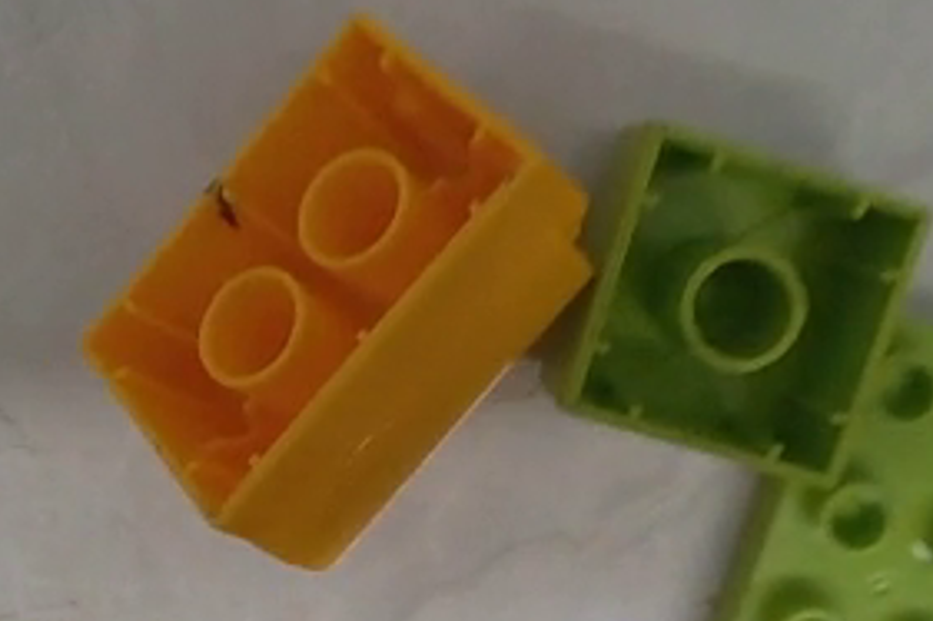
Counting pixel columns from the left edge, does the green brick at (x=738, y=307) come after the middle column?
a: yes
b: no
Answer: a
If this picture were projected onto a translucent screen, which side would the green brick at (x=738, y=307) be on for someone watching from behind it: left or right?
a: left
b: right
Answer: a
